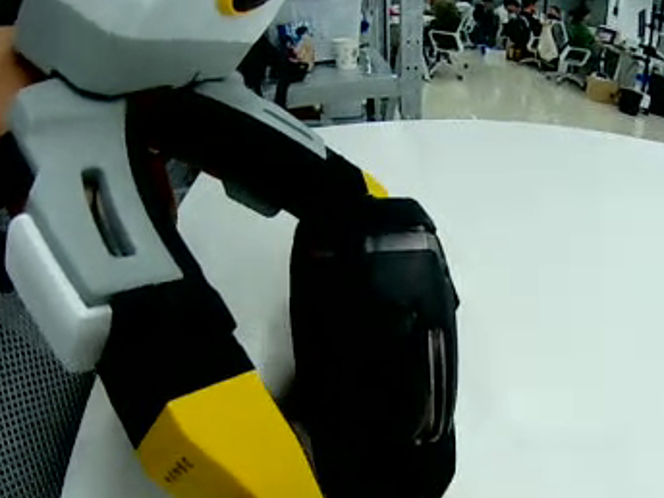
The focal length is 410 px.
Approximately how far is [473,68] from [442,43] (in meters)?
0.532

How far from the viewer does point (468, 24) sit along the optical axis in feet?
12.697

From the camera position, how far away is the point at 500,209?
279mm

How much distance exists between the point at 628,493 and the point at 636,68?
506.1cm

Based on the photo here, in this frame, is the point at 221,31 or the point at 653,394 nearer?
the point at 221,31

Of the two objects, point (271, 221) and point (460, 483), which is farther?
point (271, 221)

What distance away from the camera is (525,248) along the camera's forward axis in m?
0.238

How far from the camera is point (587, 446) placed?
0.126 meters

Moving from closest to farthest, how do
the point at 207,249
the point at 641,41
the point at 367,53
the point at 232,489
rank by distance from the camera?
the point at 232,489 → the point at 207,249 → the point at 367,53 → the point at 641,41

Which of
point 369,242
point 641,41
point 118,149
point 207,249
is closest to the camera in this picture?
point 118,149

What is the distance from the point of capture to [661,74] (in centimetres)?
319.6

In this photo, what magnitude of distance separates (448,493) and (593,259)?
0.183m

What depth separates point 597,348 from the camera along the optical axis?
0.167 metres

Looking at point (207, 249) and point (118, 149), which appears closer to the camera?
point (118, 149)

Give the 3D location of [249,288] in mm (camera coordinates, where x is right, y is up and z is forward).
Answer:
(-47, -22, 231)

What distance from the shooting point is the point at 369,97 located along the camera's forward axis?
900mm

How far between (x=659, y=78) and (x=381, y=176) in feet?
15.652

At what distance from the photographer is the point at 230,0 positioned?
102mm

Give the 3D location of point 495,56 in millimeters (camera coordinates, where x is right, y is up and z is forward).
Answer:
(1861, 2443, 4345)

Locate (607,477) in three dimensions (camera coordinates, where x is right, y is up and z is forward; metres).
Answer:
(0.106, -0.083, 0.113)

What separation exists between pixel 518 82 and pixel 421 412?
4.583 meters

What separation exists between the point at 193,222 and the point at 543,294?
0.817 ft

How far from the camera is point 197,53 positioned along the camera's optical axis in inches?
4.41
